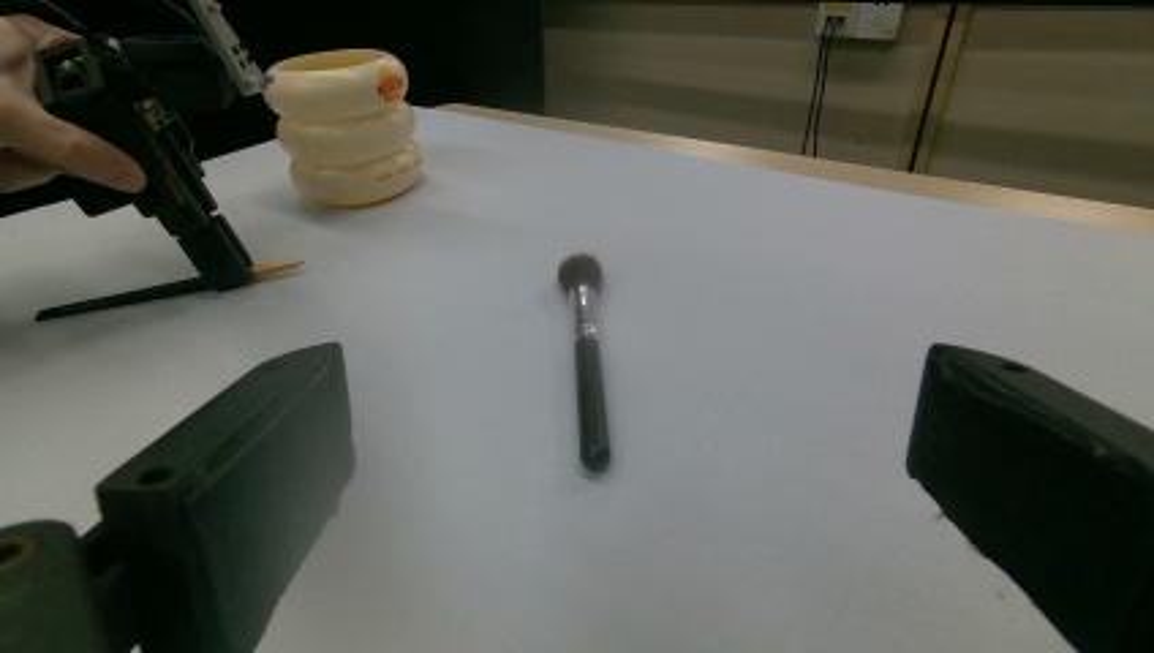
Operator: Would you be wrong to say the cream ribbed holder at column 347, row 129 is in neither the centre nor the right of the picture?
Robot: no
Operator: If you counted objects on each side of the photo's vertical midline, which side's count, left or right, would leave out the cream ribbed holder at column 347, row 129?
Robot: right
